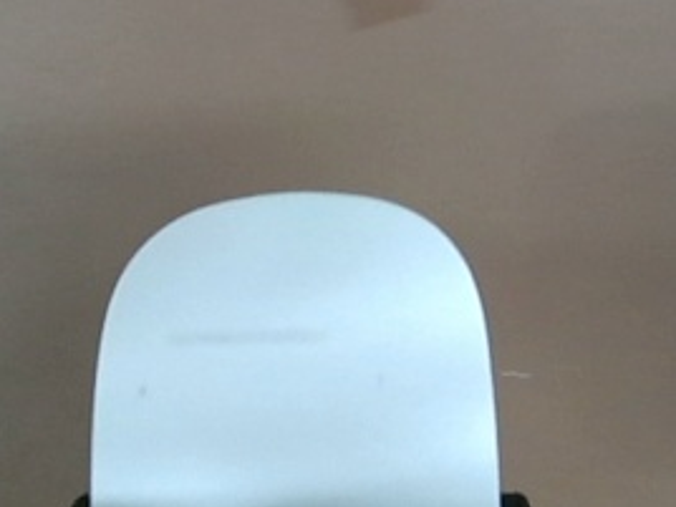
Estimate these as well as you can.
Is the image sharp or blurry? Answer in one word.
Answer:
Blurry
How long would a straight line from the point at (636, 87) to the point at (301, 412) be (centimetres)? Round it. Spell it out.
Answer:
Nineteen centimetres
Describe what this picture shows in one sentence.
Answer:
A smooth white object with a rounded top edge fills the lower middle of the view, in front of a plain brownish surface.
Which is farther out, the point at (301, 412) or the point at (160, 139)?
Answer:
The point at (160, 139)
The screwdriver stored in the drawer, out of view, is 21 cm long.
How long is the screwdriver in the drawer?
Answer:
The screwdriver is 21 cm long.
